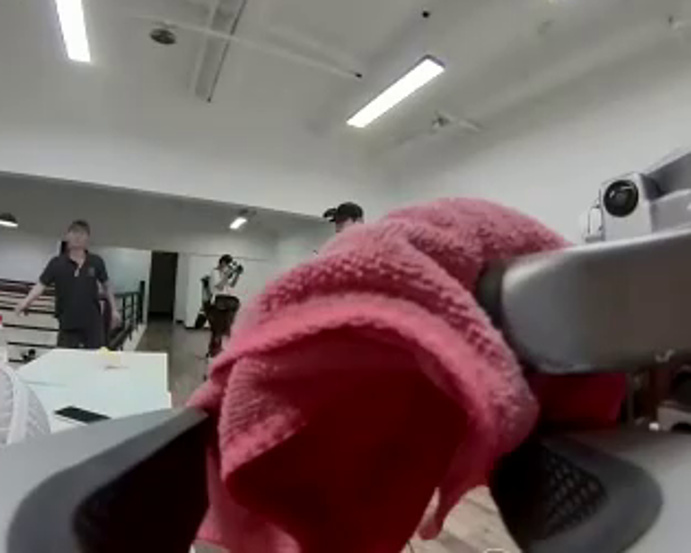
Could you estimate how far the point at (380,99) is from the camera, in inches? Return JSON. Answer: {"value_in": 100.0}
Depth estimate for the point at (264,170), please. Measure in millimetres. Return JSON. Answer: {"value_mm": 3740}
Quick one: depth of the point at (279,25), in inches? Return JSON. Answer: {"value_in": 93.7}
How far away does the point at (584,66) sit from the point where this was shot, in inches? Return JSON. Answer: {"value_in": 83.7}
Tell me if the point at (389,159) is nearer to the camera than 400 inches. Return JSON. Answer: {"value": true}
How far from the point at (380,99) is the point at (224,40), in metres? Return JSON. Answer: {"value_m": 1.534}
